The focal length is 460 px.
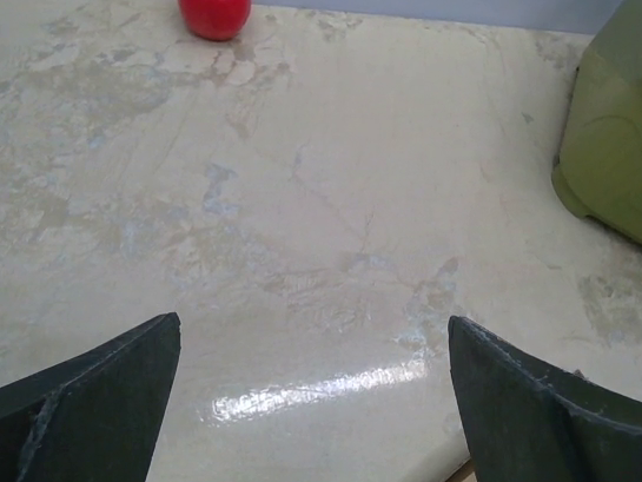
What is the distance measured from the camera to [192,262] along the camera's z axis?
0.393 meters

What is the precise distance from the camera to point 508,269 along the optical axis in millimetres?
475

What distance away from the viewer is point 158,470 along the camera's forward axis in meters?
0.317

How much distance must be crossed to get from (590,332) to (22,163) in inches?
22.18

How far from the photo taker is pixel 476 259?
1.544 ft

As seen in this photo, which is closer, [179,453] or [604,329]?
[179,453]

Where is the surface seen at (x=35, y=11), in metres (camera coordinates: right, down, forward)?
(-0.289, -0.233, 0.475)

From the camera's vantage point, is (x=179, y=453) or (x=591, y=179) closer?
(x=179, y=453)

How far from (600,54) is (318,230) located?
1.468 ft

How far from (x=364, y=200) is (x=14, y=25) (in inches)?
15.13

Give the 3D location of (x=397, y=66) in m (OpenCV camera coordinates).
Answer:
(0.097, -0.220, 0.579)

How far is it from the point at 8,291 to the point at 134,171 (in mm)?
140

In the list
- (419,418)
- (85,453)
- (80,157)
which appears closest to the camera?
(85,453)

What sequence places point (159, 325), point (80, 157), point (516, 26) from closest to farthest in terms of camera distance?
point (159, 325) → point (80, 157) → point (516, 26)

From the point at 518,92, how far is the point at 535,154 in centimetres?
10.7

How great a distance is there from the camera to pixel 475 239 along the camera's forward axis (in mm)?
482

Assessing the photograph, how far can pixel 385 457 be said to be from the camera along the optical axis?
35.8 centimetres

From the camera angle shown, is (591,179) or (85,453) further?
(591,179)

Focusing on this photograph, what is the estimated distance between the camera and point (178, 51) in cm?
49.8

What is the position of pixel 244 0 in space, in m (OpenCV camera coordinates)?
(-0.080, -0.253, 0.489)

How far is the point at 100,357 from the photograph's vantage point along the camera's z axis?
10.4 centimetres

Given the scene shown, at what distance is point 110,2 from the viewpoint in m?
0.506

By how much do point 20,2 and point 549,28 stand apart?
71.2cm
